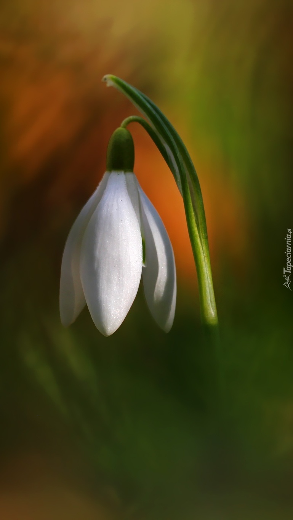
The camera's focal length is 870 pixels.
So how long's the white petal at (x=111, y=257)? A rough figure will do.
23 millimetres
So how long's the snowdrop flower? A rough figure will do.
29 millimetres
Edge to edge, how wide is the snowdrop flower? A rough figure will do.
16 millimetres
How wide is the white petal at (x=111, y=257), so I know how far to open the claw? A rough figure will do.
8 millimetres
